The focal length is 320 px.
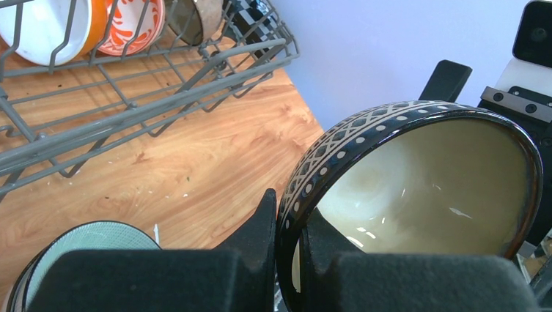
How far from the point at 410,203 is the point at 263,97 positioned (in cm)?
54.4

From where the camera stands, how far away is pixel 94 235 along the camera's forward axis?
9.62 inches

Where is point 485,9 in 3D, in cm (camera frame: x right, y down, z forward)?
(43.6, -30.4, 63.1)

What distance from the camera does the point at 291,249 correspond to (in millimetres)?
102

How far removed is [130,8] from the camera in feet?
1.191

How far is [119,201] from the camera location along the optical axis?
347 millimetres

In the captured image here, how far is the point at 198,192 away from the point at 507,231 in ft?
1.178

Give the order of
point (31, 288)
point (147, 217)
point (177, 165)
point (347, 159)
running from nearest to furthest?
1. point (347, 159)
2. point (31, 288)
3. point (147, 217)
4. point (177, 165)

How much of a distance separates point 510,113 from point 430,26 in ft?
1.914

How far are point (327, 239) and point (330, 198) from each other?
6.6 cm

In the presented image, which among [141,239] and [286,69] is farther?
[286,69]

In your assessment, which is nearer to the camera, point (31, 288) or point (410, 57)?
point (31, 288)

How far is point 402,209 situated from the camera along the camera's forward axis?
0.525 feet

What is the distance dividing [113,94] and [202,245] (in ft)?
0.723

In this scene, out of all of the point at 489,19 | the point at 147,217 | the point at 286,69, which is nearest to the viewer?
the point at 147,217

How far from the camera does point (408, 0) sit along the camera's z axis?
692mm

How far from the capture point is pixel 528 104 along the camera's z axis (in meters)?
0.190

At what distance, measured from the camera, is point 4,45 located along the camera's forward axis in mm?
337

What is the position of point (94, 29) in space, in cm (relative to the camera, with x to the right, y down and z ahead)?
(-17.0, -11.9, 30.4)

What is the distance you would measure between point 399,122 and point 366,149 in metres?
0.015

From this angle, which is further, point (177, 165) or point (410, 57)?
point (410, 57)

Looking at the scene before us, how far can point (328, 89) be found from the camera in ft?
2.736

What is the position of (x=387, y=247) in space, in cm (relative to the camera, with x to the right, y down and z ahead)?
(5.8, 4.7, 16.0)
